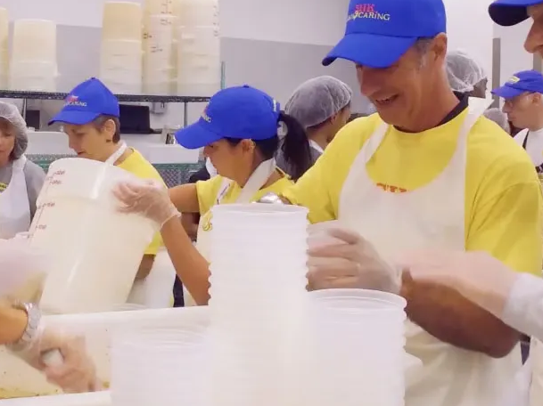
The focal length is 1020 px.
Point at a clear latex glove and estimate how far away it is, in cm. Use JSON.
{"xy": [464, 275], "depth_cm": 152.7}
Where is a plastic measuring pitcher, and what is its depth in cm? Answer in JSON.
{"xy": [86, 236], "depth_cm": 204.5}
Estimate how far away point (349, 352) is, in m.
1.253
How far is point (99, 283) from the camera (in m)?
2.053
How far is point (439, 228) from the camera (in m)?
1.924
